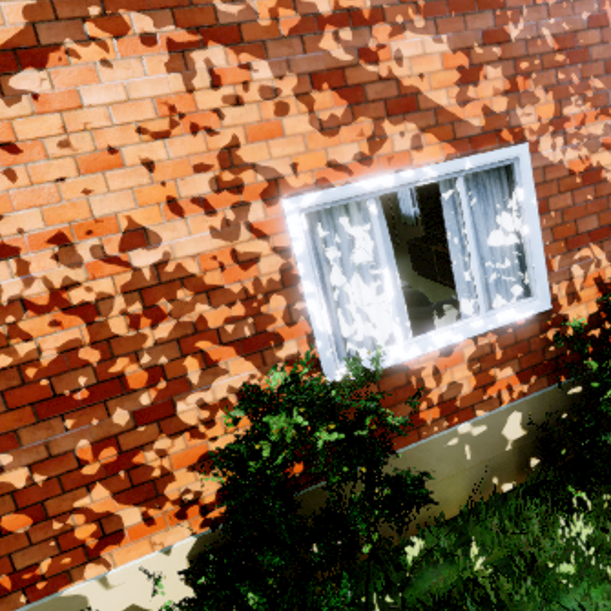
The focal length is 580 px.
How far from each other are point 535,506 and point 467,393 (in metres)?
1.05

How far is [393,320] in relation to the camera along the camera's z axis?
14.4 feet

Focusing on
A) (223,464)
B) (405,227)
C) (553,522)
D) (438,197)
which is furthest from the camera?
(405,227)

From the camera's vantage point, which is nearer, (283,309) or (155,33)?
(155,33)

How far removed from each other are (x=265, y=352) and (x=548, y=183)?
260cm

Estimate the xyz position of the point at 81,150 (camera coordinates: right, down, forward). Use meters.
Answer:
(-1.29, -0.93, 3.66)

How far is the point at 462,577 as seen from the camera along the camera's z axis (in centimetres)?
426

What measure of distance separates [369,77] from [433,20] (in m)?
0.65

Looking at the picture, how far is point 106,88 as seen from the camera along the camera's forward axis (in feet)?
11.9

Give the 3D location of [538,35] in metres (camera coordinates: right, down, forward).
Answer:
(1.82, -2.11, 4.15)

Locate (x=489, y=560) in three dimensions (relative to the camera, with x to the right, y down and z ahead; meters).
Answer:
(1.37, 1.86, 4.29)

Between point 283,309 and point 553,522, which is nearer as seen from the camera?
point 283,309

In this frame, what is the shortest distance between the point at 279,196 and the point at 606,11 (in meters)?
3.09

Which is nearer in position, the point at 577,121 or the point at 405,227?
the point at 577,121

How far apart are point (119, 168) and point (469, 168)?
2424mm

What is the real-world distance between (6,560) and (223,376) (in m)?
1.64

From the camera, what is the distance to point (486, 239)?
4.57 m

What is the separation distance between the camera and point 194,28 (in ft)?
11.9

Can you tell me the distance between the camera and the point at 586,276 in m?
4.72

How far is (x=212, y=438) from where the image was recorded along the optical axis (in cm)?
424

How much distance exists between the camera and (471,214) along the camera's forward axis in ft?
14.8

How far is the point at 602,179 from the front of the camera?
456 centimetres

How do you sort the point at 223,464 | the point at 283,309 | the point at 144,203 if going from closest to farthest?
the point at 223,464 → the point at 144,203 → the point at 283,309
